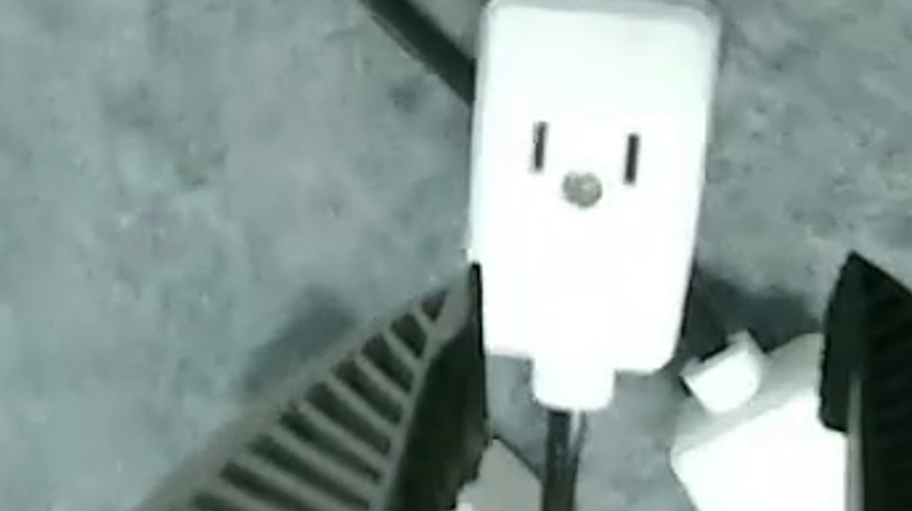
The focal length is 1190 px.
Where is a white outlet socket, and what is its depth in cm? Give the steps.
Pixel: (589, 160)
Opposite edges: (470, 187), (699, 210)
Size in the image = sqrt((699 - 470)^2 + (210 - 187)^2) = 230 px
Real size: about 3.2 cm
Distance from the camera = focal length * real size / size in the image = 1190 * 3.2 / 230 = 16.6 cm
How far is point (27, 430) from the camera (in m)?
0.22
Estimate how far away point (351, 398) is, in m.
0.10
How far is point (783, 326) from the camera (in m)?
0.19
